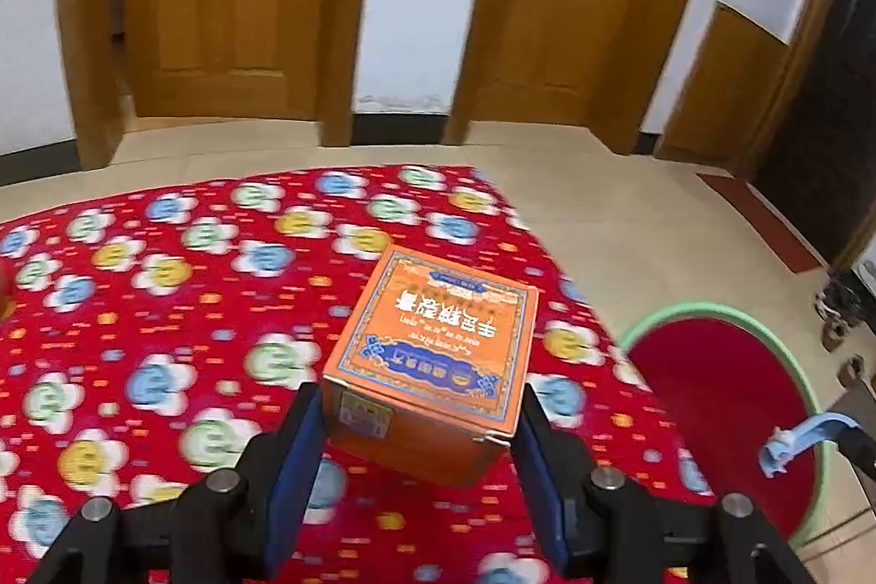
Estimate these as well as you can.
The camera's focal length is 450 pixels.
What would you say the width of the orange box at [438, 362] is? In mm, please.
43 mm
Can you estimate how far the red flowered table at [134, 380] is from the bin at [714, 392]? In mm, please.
505 mm
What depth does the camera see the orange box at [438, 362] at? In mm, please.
101 mm
